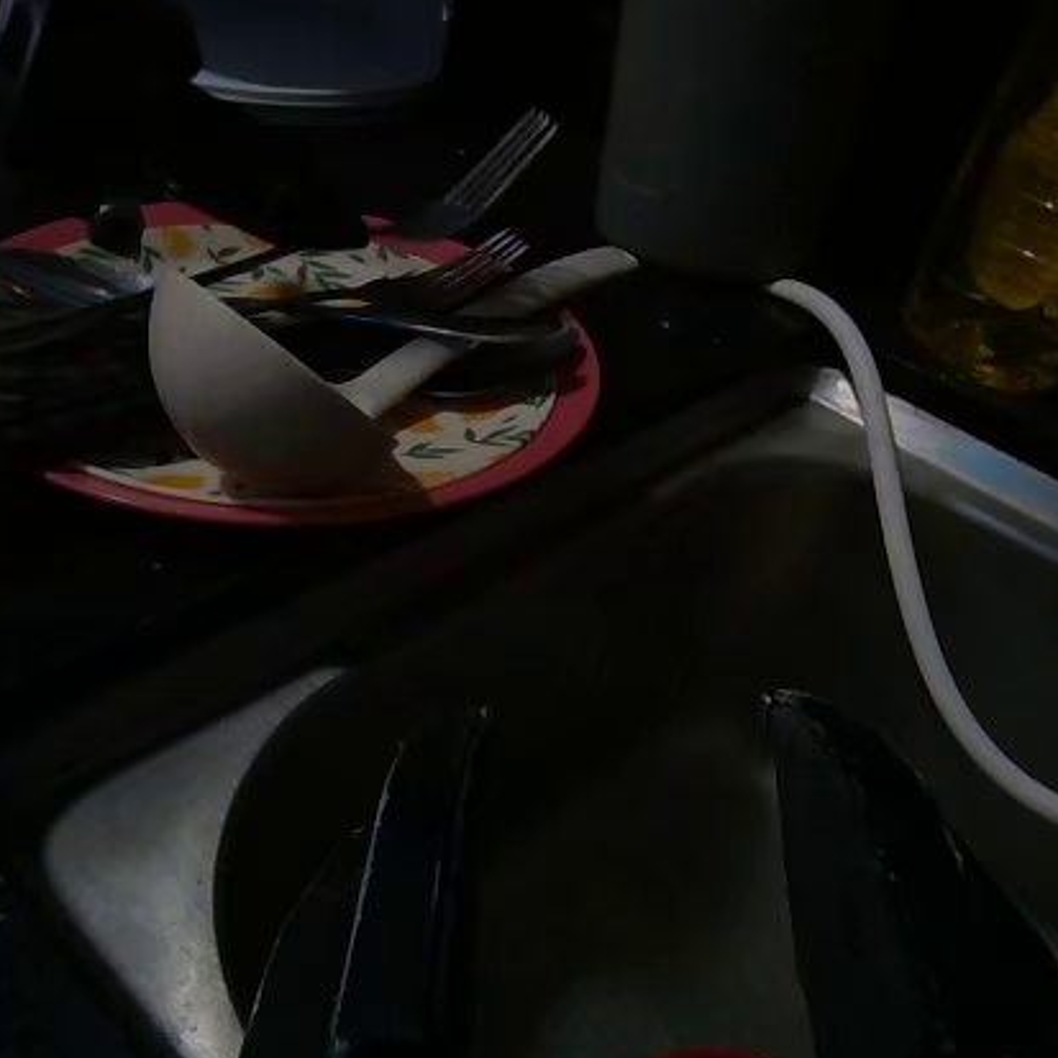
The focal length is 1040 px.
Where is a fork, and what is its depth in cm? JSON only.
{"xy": [457, 211], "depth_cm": 47.8}
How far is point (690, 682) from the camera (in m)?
0.48
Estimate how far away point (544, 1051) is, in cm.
41.5
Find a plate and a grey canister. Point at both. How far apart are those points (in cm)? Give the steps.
Plate: at (462, 452), depth ≈ 31.8 cm
Grey canister: at (736, 70), depth ≈ 42.0 cm
Offset across the image ≈ 19.5 cm
Depth offset = 42.0 − 31.8 = 10.2 cm
Total distance = √(offset across the image² + depth offset²) = √(19.5² + 10.2²) = 22.0 cm
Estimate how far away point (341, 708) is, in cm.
30.9
